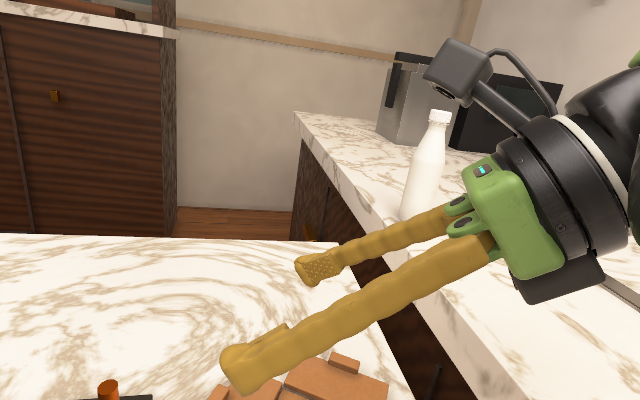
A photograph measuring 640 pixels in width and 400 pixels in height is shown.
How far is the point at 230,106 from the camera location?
2.511m

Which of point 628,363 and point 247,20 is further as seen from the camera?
point 247,20

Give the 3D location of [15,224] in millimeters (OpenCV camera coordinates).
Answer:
(-1633, 131, 1862)

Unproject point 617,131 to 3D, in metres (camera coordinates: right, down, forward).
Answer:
(0.115, -0.026, 0.134)

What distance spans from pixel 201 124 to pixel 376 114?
1.335 metres

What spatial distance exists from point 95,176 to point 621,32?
8.029 feet

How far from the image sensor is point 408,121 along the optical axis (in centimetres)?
127.2

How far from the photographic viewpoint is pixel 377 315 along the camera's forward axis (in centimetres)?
16.4

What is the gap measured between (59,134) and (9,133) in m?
0.214

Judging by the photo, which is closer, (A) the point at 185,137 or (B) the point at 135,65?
(B) the point at 135,65

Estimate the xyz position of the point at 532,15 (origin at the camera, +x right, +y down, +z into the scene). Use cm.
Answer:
(105.2, -91.4, 172.0)

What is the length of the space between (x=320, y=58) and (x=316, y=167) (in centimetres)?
143.4

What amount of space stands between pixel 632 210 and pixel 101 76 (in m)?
2.038

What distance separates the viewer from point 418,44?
8.555ft

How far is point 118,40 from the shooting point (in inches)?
64.26

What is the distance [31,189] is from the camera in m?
1.810

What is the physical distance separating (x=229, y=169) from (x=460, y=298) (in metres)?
2.448

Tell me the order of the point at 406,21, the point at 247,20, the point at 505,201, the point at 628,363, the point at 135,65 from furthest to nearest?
the point at 406,21 → the point at 247,20 → the point at 135,65 → the point at 628,363 → the point at 505,201

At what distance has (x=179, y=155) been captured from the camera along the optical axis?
2.573 meters

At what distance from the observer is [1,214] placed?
5.999 feet

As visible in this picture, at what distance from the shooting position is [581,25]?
146.8 centimetres

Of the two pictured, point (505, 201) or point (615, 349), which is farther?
point (615, 349)

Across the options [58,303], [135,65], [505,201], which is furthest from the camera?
[135,65]
